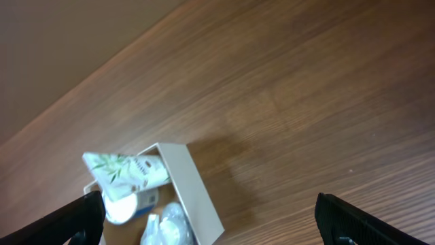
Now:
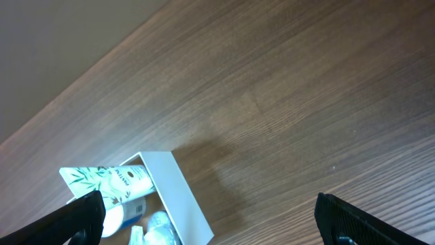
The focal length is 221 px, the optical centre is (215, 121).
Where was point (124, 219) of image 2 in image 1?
[138, 208]
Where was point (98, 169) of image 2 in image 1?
[118, 157]
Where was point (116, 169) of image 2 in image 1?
[134, 158]
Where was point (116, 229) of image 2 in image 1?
[129, 216]
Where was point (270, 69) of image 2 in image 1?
[290, 68]
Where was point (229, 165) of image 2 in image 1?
[243, 161]
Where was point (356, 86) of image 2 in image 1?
[379, 89]
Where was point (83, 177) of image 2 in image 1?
[105, 164]
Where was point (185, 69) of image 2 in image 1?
[204, 64]
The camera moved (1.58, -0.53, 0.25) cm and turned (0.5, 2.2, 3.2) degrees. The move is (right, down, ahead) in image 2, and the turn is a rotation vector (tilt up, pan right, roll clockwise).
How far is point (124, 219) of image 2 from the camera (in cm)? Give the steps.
Match in image 1: (138, 208)
Lens distortion: small
With the camera's turn undone = (138, 208) rotated by (-0.5, -2.2, -3.2) degrees = (133, 216)
Shift in x = 133 - 124 = 9 px, too small to triangulate
Estimated depth: about 39.3 cm
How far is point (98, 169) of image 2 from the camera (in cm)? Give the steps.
Match in image 1: (118, 157)
Lens distortion: small
With the camera's turn undone = (118, 157) rotated by (-0.5, -2.2, -3.2) degrees = (110, 165)
Shift in x = 110 - 98 = 12 px
Pixels from centre = 110 - 215 = -105 px
Depth = (focal length * move right - pixels from centre * move ahead) / shift = (221 * 1.58 - (-105) * 0.25) / 12 = (349.18 - (-26.25)) / 12 = 375.43 / 12 = 31.3 cm
